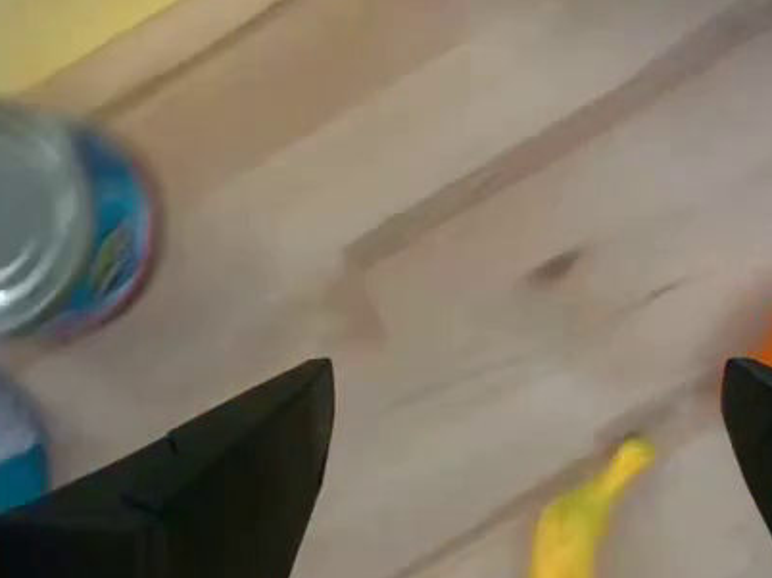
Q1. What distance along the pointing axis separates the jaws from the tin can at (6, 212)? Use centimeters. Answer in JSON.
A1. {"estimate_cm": 9.5}

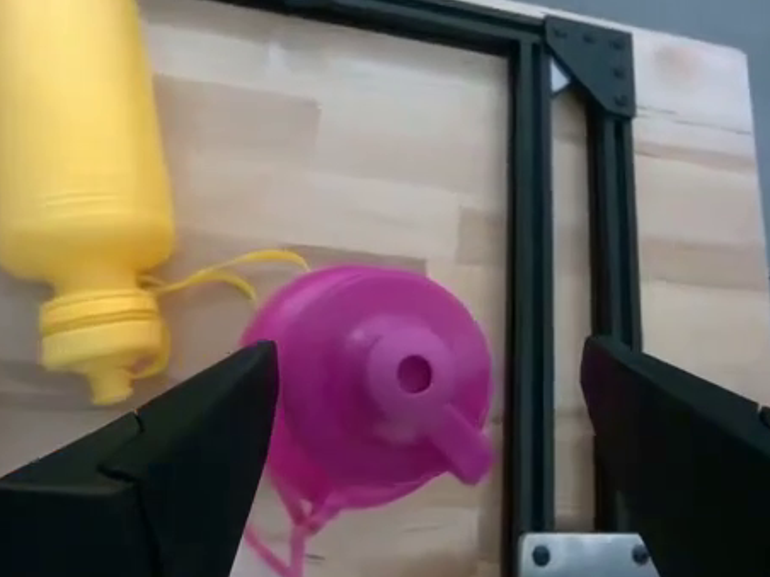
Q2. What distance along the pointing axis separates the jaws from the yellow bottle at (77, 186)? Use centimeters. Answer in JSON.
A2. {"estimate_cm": 11.9}

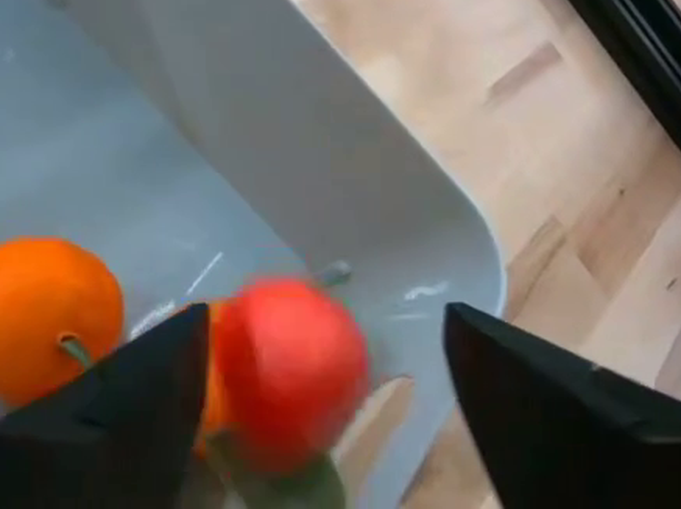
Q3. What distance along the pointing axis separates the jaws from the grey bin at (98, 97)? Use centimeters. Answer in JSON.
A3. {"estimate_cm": 9.3}

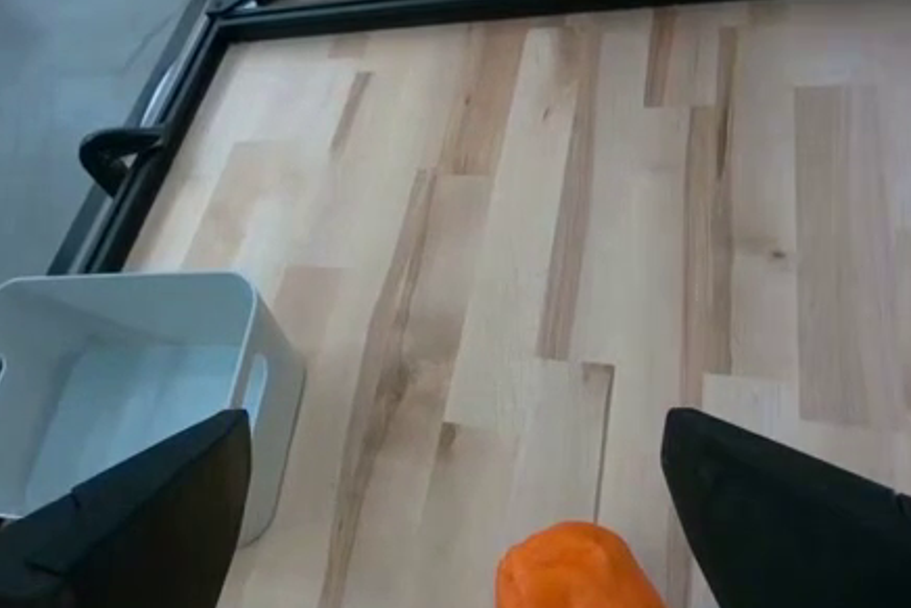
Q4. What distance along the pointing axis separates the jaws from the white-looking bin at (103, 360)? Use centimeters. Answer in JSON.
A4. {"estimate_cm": 32.9}

